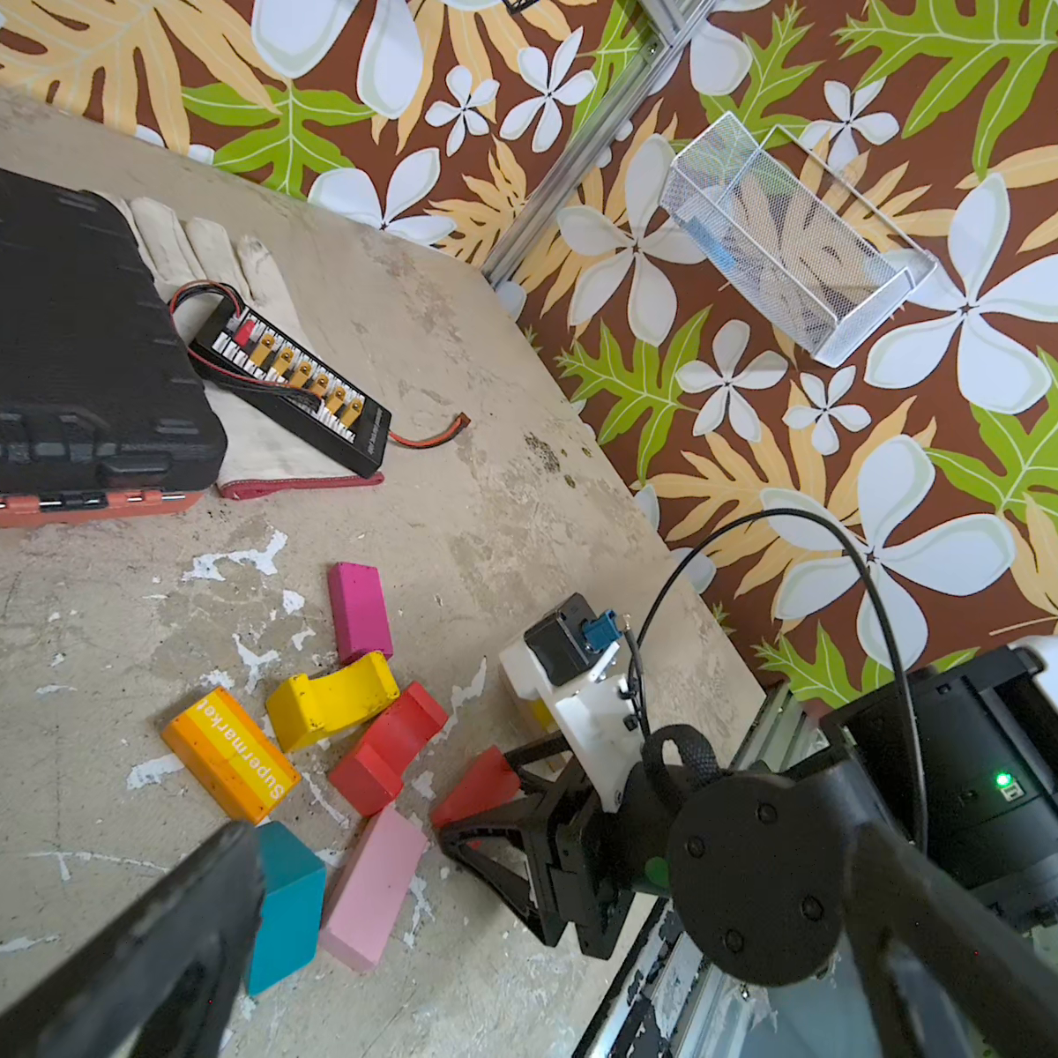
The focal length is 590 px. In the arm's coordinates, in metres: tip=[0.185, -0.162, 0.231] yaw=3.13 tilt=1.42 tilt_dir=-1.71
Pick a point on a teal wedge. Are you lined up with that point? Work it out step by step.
Teal wedge: pixel (281, 902)
Going straight down, the gripper lands: below the image
Error right in the image ≈ 0.025 m
Error up in the image ≈ 0.059 m
Image right, in the arm's axes = (cos(yaw), sin(yaw)) = (cos(3.13), sin(3.13)) = (-1.000, 0.012)
Image up, in the arm's axes = (-sin(yaw), cos(yaw)) = (-0.012, -1.000)
Move = error right × image right + error up × image up = 0.025 × (-1.000, 0.012) + 0.059 × (-0.012, -1.000) = (-0.026, -0.059) m
Target = tip + move = (0.185, -0.162) + (-0.026, -0.059) = (0.159, -0.221) m
Length of the move = √((-0.026)² + (-0.059)²) = 0.064 m
Lined up (within 0.02 m)? 0.064 ≥ 0.02, so no
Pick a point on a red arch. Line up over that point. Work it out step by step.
Red arch: pixel (387, 746)
Going straight down, the gripper lands: below the image
Error right in the image ≈ 0.060 m
Error up in the image ≈ 0.145 m
Image right, in the arm's axes = (cos(yaw), sin(yaw)) = (cos(3.13), sin(3.13)) = (-1.000, 0.012)
Image up, in the arm's axes = (-sin(yaw), cos(yaw)) = (-0.012, -1.000)
Move = error right × image right + error up × image up = 0.060 × (-1.000, 0.012) + 0.145 × (-0.012, -1.000) = (-0.062, -0.144) m
Target = tip + move = (0.185, -0.162) + (-0.062, -0.144) = (0.123, -0.306) m
Length of the move = √((-0.062)² + (-0.144)²) = 0.157 m
Already lined up (within 0.02 m)? 0.157 ≥ 0.02, so no
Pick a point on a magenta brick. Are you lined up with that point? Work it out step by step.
Magenta brick: pixel (359, 609)
Going straight down, the gripper lands: below the image
Error right in the image ≈ 0.021 m
Error up in the image ≈ 0.215 m
Image right, in the arm's axes = (cos(yaw), sin(yaw)) = (cos(3.13), sin(3.13)) = (-1.000, 0.012)
Image up, in the arm's axes = (-sin(yaw), cos(yaw)) = (-0.012, -1.000)
Move = error right × image right + error up × image up = 0.021 × (-1.000, 0.012) + 0.215 × (-0.012, -1.000) = (-0.024, -0.215) m
Target = tip + move = (0.185, -0.162) + (-0.024, -0.215) = (0.161, -0.377) m
Length of the move = √((-0.024)² + (-0.215)²) = 0.216 m
Lined up (within 0.02 m)? 0.216 ≥ 0.02, so no
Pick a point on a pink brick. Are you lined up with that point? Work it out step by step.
Pink brick: pixel (374, 884)
Going straight down, the gripper lands: below the image
Error right in the image ≈ 0.069 m
Error up in the image ≈ 0.080 m
Image right, in the arm's axes = (cos(yaw), sin(yaw)) = (cos(3.13), sin(3.13)) = (-1.000, 0.012)
Image up, in the arm's axes = (-sin(yaw), cos(yaw)) = (-0.012, -1.000)
Move = error right × image right + error up × image up = 0.069 × (-1.000, 0.012) + 0.080 × (-0.012, -1.000) = (-0.070, -0.079) m
Target = tip + move = (0.185, -0.162) + (-0.070, -0.079) = (0.115, -0.241) m
Length of the move = √((-0.070)² + (-0.079)²) = 0.106 m
Lined up (within 0.02 m)? 0.106 ≥ 0.02, so no
